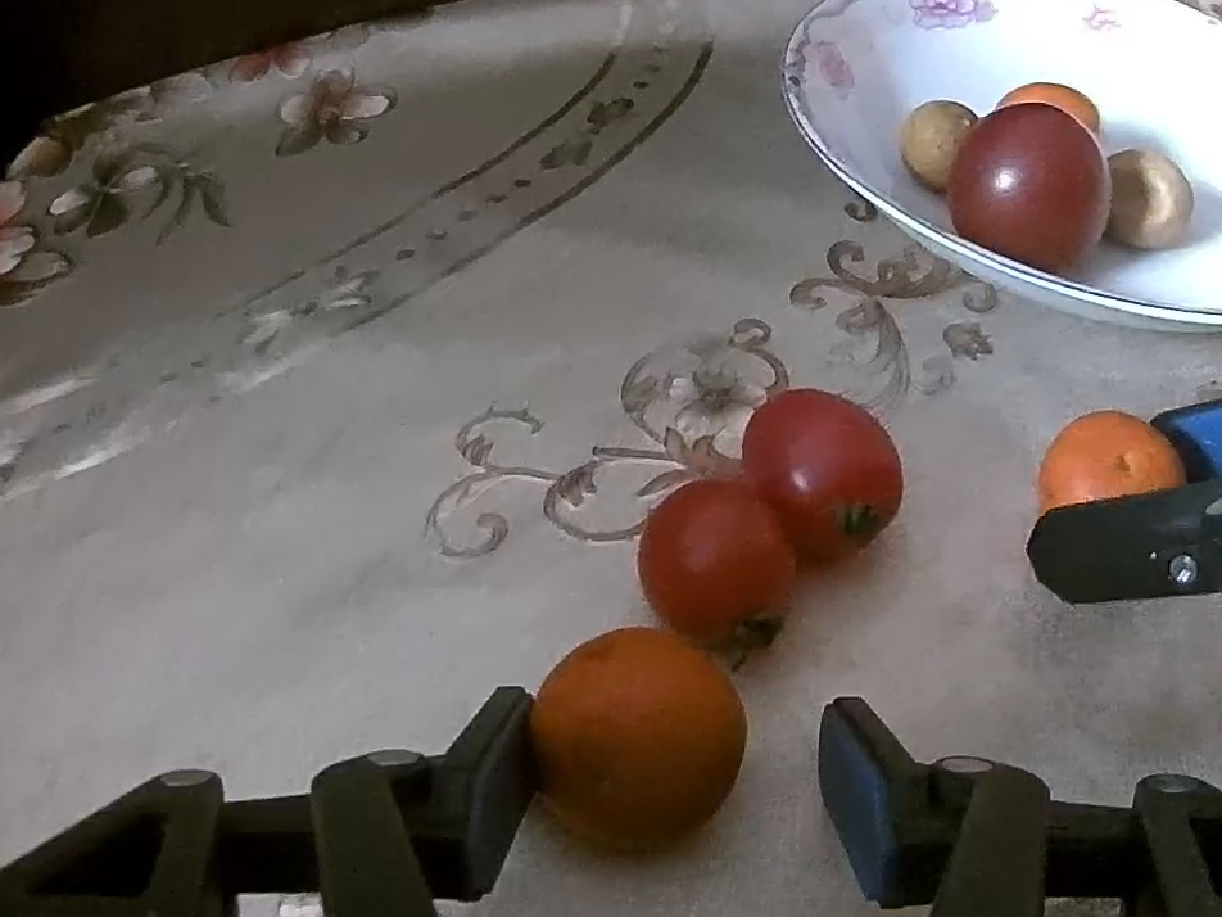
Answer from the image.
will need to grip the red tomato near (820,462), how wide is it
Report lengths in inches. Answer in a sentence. Edge to edge, the red tomato near (820,462) spans 1.0 inches.
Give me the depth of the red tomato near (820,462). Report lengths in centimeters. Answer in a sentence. Looking through the camera, the red tomato near (820,462) is about 16.4 centimeters away.
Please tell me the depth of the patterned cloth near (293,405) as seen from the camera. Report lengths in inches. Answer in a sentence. From where the picture was taken, the patterned cloth near (293,405) is about 7.9 inches away.
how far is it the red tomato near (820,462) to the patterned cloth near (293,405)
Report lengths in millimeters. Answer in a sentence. A straight line from the red tomato near (820,462) to the patterned cloth near (293,405) would be 118 millimeters long.
